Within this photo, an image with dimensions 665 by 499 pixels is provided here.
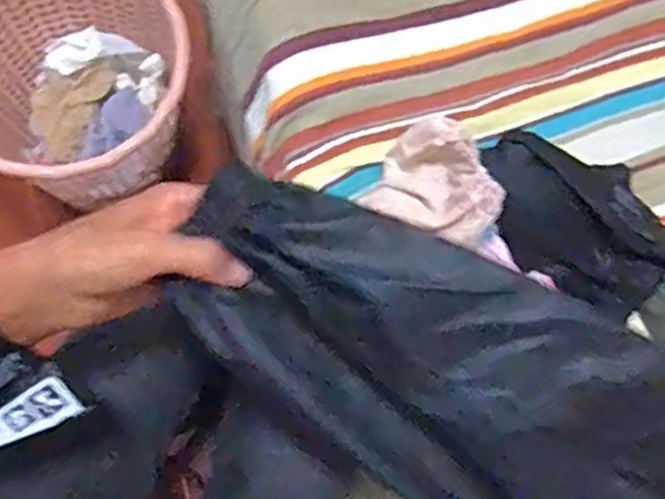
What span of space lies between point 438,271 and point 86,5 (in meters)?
0.680

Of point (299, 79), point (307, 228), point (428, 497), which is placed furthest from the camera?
point (299, 79)

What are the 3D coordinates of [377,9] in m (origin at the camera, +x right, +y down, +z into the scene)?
(0.039, -0.206, 0.619)

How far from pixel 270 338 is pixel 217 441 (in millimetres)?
184

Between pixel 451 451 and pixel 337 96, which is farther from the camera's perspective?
pixel 337 96

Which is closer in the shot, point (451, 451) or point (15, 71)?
point (451, 451)

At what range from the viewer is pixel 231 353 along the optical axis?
360 millimetres

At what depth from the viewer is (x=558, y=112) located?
62.2 cm

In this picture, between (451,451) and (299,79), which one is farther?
(299,79)

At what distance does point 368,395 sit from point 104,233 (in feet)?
0.519

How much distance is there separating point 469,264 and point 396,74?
31.4 centimetres

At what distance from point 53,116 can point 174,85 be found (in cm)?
20.2

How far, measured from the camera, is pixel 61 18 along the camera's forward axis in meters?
0.850

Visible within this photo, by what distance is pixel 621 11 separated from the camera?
644mm

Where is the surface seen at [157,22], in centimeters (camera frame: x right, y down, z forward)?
(-21.8, -28.0, 88.9)

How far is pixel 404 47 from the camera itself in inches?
24.30

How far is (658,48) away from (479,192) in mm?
274

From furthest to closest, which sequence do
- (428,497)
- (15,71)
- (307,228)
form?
(15,71), (428,497), (307,228)

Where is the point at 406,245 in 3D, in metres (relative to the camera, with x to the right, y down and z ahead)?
(0.036, -0.002, 0.340)

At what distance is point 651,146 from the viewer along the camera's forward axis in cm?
60.7

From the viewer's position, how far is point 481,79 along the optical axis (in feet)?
2.050

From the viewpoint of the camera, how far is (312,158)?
585mm

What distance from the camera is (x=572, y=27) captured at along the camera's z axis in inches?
25.26
